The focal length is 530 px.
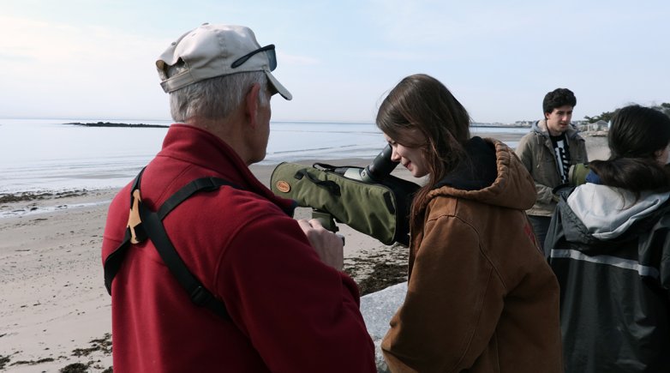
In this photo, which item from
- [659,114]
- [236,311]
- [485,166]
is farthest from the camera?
[659,114]

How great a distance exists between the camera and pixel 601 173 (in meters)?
2.63

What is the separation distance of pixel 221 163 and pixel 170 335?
453 mm

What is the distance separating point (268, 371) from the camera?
51.8 inches

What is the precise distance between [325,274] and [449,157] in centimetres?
85

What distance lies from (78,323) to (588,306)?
4841 millimetres

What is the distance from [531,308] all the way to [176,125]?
135 centimetres

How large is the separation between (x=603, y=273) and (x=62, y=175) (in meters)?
21.9

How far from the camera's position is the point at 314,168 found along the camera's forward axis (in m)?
2.53

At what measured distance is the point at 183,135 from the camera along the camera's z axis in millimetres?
1438

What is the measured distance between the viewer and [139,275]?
4.53 feet

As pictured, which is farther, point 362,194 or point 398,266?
point 398,266

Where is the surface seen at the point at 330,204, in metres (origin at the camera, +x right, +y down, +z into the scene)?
(-0.02, 0.08, 2.37)

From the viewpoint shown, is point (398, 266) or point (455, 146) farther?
point (398, 266)

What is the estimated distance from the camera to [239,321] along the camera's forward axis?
1.26 metres

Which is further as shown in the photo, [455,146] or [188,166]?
[455,146]

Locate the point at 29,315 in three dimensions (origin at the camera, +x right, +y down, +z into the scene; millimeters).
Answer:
(-3358, 1413, 5828)

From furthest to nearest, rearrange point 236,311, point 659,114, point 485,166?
1. point 659,114
2. point 485,166
3. point 236,311

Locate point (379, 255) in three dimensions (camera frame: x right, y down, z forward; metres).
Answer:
(0.65, 1.00, 7.77)

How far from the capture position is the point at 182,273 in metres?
1.25

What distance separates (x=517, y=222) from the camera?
1.85m

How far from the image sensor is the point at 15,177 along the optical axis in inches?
803

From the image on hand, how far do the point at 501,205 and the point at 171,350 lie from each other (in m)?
1.14
